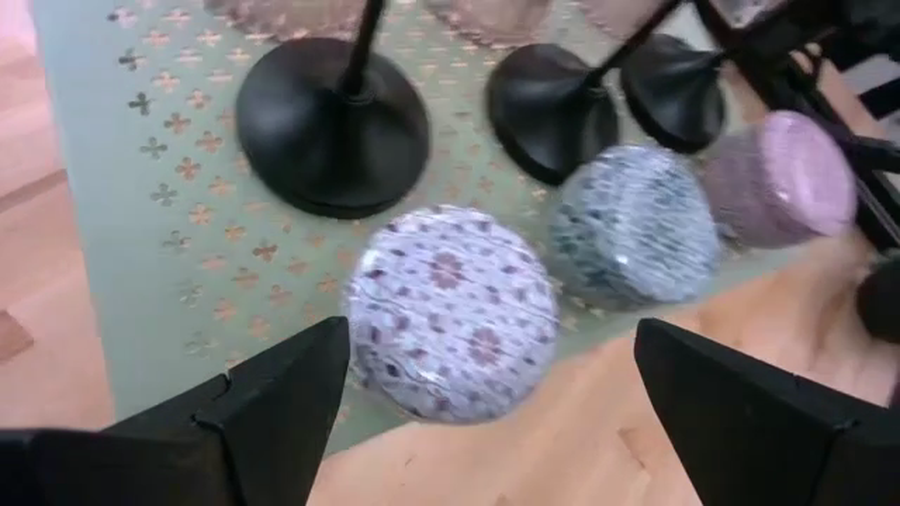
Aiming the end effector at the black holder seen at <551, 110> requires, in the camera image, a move up.
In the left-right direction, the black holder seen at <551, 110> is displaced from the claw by 1.3 in right.
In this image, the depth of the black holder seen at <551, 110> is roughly 8.1 in.
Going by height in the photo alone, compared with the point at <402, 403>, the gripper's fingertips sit higher.
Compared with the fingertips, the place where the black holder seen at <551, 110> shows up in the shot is higher.
